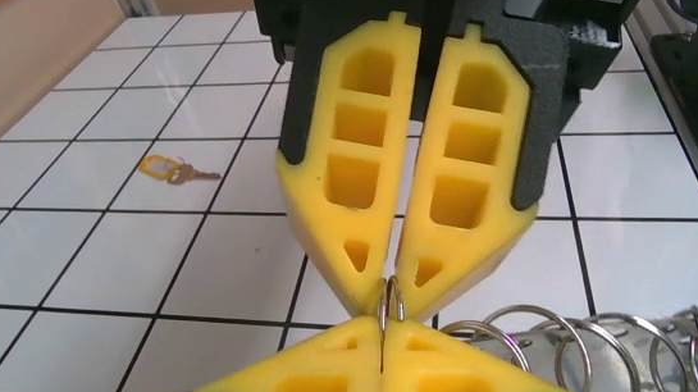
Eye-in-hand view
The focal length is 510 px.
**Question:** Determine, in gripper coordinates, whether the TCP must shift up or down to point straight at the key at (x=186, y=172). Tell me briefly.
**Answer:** The gripper should go down.

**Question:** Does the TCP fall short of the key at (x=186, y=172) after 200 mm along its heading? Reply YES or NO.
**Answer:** YES

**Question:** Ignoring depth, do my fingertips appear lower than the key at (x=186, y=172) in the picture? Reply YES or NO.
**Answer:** YES.

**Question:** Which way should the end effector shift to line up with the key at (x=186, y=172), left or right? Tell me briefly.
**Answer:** Left, I think.

